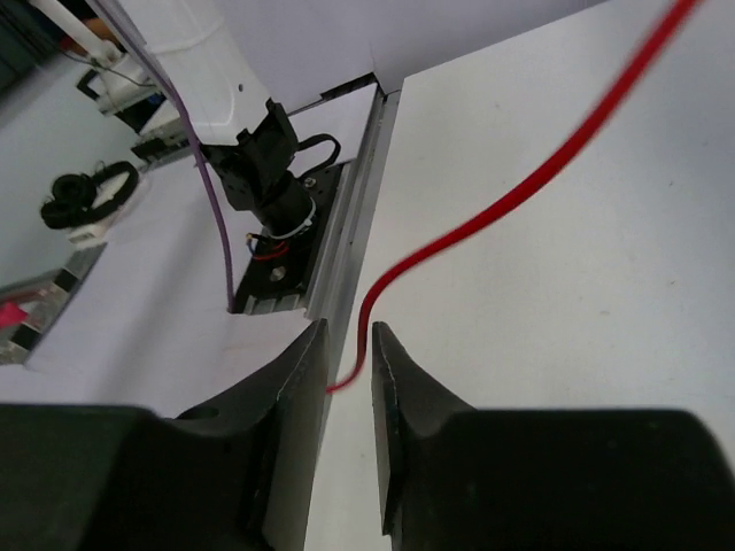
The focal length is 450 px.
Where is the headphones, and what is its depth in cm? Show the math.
Pixel: (67, 209)
Opposite edges: (41, 208), (136, 185)
Span in the image = √((136 - 41)² + (208 - 185)²) = 98 px
Physical span ≈ 16.4 cm
Depth = focal length · physical span / span in the image = 450 · 16.4 / 98 = 75.3 cm
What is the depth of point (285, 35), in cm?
67.1
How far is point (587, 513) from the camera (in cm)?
2.9
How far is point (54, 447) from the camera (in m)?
0.03
